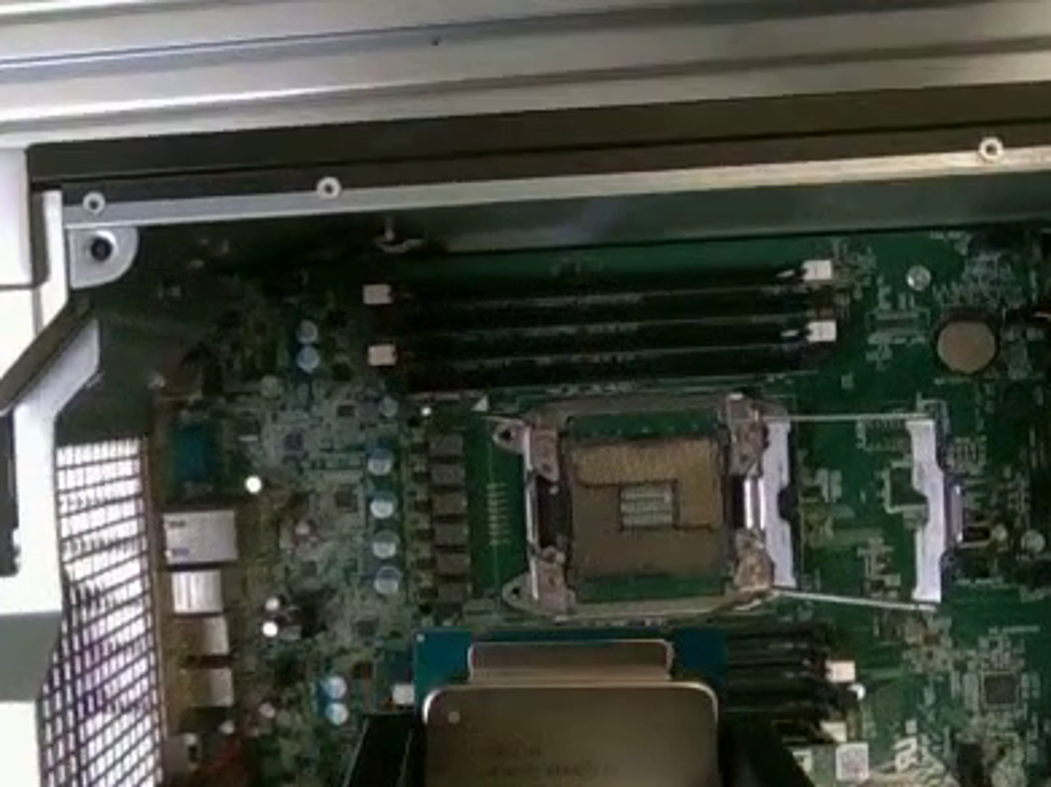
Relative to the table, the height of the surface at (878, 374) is 1.7 cm.
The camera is 39.1 cm above the table.
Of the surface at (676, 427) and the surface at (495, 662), the surface at (676, 427) is lower.
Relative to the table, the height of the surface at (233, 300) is 1.9 cm.
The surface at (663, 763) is 25.2 cm above the table.
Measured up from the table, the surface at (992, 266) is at 1.8 cm.
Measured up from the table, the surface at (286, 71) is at 0.0 cm.
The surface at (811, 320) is 3.3 cm above the table.
